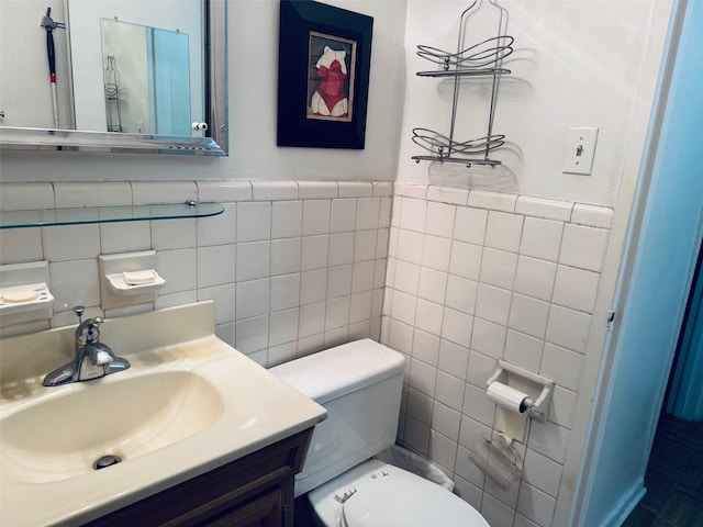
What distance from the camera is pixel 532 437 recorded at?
1.42m

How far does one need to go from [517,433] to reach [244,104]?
3.95 feet

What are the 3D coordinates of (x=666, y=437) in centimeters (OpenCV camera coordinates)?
(156, 86, 243)

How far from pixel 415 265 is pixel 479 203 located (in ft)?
1.05

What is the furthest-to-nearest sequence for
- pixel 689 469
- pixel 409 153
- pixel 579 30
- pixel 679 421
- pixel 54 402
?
pixel 679 421, pixel 689 469, pixel 409 153, pixel 579 30, pixel 54 402

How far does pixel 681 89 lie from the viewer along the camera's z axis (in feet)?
4.05

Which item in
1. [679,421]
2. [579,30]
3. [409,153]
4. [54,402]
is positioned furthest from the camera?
[679,421]

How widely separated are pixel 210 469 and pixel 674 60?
132 cm

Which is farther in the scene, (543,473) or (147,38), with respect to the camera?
(543,473)

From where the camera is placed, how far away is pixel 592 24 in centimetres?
119

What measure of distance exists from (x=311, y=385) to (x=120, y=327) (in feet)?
1.67

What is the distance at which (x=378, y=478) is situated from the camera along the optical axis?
1.45m

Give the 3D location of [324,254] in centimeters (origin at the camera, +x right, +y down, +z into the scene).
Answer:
(-8, -3, 154)

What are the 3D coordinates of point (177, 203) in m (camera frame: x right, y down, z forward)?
(-0.42, -0.14, 1.19)

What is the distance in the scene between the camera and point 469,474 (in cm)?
160

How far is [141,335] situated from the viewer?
46.6 inches

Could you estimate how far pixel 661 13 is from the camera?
42.5 inches

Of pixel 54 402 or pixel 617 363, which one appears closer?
pixel 54 402

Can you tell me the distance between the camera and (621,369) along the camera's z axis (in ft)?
4.69

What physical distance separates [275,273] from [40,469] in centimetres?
72

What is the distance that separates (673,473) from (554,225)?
1585 mm

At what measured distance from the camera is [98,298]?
1113 millimetres

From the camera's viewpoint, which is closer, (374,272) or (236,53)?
(236,53)
